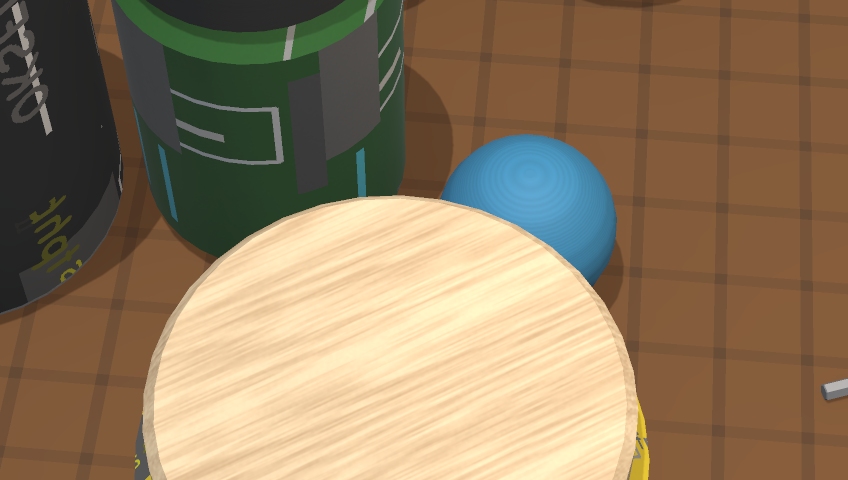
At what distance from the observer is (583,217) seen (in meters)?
0.429

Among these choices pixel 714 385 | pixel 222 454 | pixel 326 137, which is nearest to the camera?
pixel 222 454

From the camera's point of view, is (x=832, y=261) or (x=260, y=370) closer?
(x=260, y=370)

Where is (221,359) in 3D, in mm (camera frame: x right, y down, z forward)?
(-33, 19, 329)

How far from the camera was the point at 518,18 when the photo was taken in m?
0.502

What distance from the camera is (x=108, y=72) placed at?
49.3 centimetres

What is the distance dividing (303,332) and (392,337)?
15 mm

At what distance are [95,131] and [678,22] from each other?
0.499ft

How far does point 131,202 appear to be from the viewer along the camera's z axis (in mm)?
473

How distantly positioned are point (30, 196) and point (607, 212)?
123 mm

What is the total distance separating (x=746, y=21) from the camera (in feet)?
1.645

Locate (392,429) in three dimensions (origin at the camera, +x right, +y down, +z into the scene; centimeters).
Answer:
(-0.5, 3.0, 32.2)

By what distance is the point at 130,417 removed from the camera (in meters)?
0.443

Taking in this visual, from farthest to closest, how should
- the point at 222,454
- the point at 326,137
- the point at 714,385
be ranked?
the point at 714,385
the point at 326,137
the point at 222,454

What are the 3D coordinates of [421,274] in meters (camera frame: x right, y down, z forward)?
(0.000, 0.006, 0.338)

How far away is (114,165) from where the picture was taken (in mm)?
458

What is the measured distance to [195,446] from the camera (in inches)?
12.62

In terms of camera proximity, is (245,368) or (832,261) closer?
(245,368)

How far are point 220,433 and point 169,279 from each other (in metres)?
0.144

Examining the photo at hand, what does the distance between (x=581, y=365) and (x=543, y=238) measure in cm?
10.0

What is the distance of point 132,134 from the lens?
0.483 m

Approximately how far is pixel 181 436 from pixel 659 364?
0.157 metres

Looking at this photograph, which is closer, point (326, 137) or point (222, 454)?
point (222, 454)
